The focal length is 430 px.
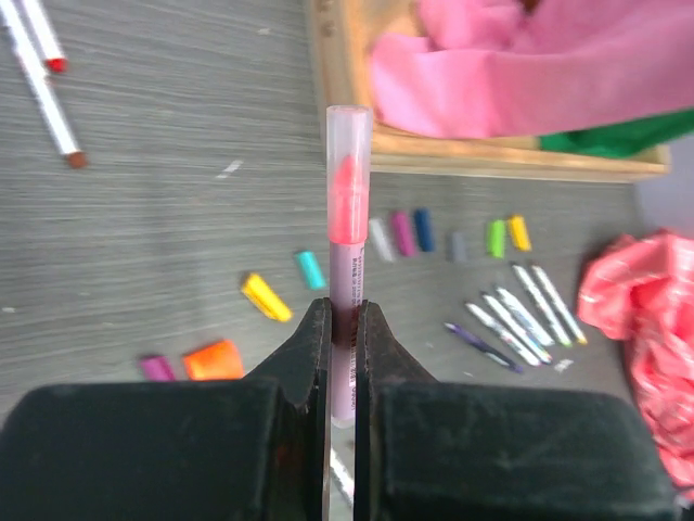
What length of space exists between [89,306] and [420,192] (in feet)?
0.972

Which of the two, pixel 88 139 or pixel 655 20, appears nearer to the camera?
pixel 88 139

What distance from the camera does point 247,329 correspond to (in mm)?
306

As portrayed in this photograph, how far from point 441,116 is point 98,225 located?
1.051 feet

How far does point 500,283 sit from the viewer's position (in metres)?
0.470

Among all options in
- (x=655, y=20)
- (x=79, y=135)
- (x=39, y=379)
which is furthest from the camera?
(x=655, y=20)

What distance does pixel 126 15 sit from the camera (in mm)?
286

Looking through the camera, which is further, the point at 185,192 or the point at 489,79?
the point at 489,79

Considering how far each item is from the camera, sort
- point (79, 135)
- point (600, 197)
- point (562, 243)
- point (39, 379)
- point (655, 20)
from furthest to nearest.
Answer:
point (600, 197) > point (562, 243) > point (655, 20) > point (79, 135) > point (39, 379)

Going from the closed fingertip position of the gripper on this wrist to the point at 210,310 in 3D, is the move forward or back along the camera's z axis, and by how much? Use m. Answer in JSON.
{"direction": "forward", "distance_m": 0.144}

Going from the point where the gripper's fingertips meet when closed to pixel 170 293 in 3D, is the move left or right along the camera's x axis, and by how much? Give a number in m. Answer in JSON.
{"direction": "left", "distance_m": 0.115}

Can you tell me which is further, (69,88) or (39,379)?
(69,88)

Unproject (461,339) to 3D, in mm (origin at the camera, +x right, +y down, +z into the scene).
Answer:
(114, 77, 424)

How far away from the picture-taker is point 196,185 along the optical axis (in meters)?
0.299

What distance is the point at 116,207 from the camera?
26.9 cm

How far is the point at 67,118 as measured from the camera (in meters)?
0.260

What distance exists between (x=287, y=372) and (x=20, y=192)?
0.246 metres

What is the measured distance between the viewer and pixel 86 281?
25.5 cm

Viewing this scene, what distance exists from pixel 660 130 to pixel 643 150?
3.3cm

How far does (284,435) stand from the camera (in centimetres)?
3.9

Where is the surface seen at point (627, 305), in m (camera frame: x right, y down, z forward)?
(0.368, 0.057, 0.553)

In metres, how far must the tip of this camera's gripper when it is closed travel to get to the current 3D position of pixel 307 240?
0.198

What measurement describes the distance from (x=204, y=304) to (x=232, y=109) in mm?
149

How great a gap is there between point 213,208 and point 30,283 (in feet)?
0.384

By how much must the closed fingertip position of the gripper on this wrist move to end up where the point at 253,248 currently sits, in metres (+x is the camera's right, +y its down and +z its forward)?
(-0.068, -0.028, 0.167)

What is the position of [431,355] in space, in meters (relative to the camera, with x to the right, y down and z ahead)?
(0.079, 0.088, 0.400)

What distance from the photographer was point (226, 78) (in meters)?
0.321
